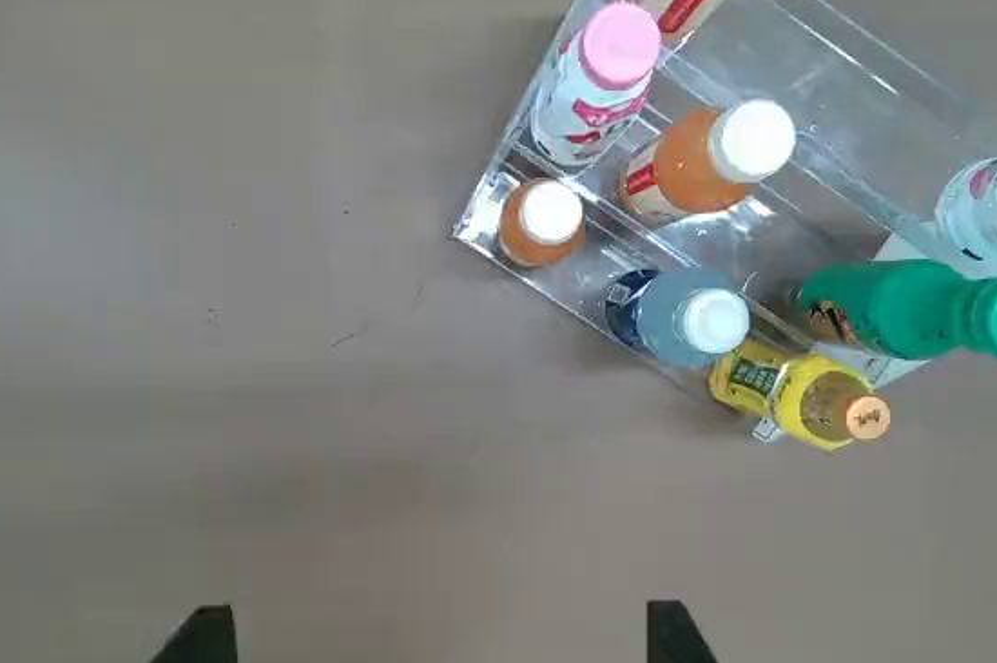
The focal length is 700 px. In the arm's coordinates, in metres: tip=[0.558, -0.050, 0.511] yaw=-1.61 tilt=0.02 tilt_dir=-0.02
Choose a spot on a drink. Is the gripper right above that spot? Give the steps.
Drink: at (704, 167)
Spot straight below the gripper: (479, 366)
Gap right in the picture ~ 0.128 m
Gap up in the picture ~ 0.136 m
Picture right, in the arm's axes = (cos(yaw), sin(yaw)) = (cos(-1.61), sin(-1.61)) = (-0.039, -0.999)
Picture up, in the arm's axes = (-sin(yaw), cos(yaw)) = (0.999, -0.039)
Move = gap right * picture right + gap up * picture up = 0.128 * (-0.039, -0.999) + 0.136 * (0.999, -0.039) = (0.131, -0.133) m
Target = tip + move = (0.558, -0.050) + (0.131, -0.133) = (0.689, -0.183) m
Distance to move = sqrt(0.131**2 + (-0.133)**2) = 0.187 m
Lined up (within 0.02 m)? 0.187 >= 0.02, so no
